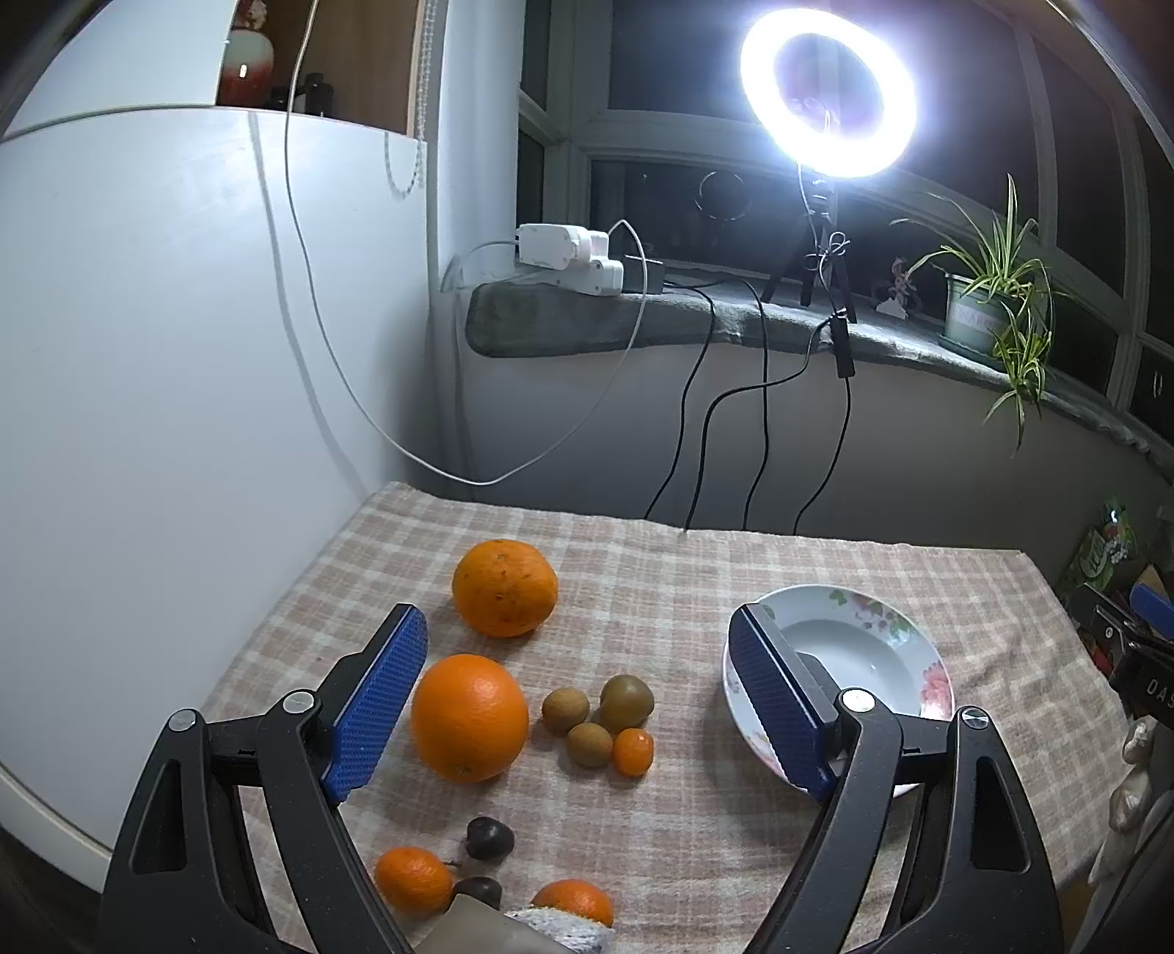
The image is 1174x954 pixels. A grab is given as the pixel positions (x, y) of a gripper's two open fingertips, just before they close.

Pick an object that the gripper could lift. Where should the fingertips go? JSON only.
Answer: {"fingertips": [[449, 859], [531, 825]]}

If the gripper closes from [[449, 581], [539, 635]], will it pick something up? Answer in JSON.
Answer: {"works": true}

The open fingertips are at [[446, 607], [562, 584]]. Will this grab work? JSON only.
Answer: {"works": true}

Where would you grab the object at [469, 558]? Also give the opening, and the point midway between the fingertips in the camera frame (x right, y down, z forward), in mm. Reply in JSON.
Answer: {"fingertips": [[442, 601], [567, 590]], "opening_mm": 90, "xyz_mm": [-52, 78, 310]}

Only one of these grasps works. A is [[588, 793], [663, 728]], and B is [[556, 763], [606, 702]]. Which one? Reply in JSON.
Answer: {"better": "A", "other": "blocked"}

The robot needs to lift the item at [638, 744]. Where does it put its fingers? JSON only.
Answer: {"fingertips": [[531, 707], [666, 760]]}

